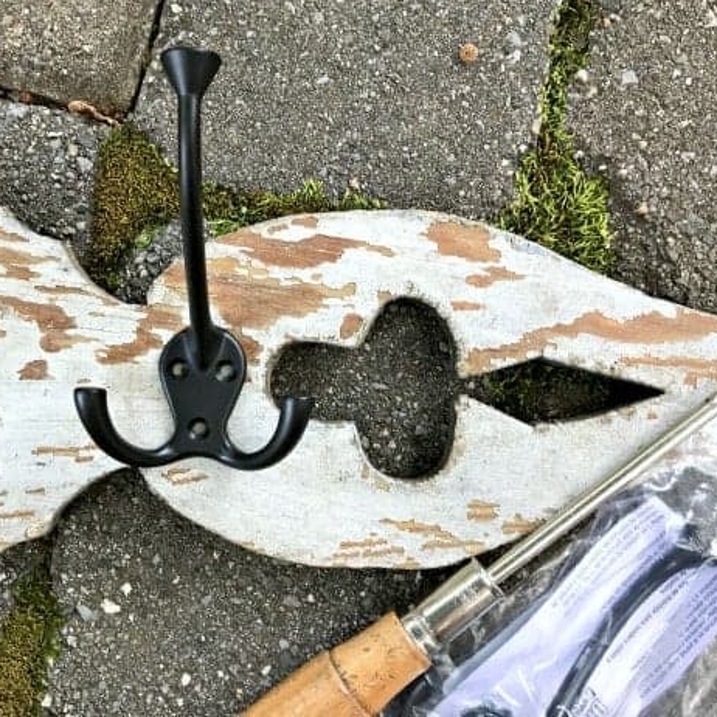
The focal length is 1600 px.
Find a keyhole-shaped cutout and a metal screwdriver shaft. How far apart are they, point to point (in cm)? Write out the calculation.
Keyhole-shaped cutout: at (429, 388), depth ≈ 64.5 cm
Metal screwdriver shaft: at (533, 545), depth ≈ 61.8 cm
Offset in the image plane ≈ 7.1 cm
Depth offset = 64.5 - 61.8 = 2.7 cm
Total distance = √(offset in the image plane² + depth offset²) = √(7.1² + 2.7²) = 7.6 cm
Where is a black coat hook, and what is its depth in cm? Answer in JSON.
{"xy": [204, 342], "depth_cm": 59.1}
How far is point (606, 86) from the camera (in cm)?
66.1
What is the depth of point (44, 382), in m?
0.61
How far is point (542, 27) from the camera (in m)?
0.66
